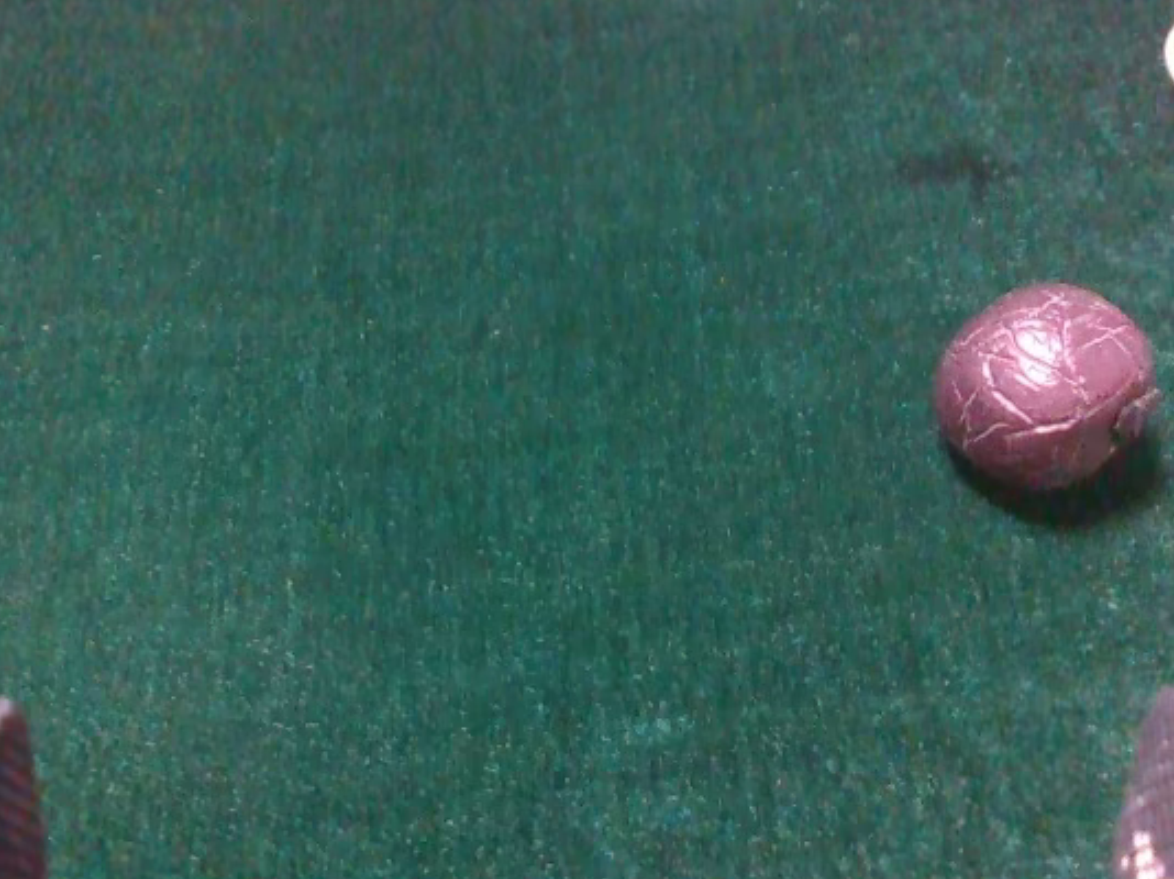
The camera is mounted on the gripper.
(1) Width of the dark red ball please.
Options: 60 millimeters | 42 millimeters
Solution: 60 millimeters
(2) For this image, determine the depth of the dark red ball.
Options: 1742 millimeters | 812 millimeters | 378 millimeters
Solution: 378 millimeters
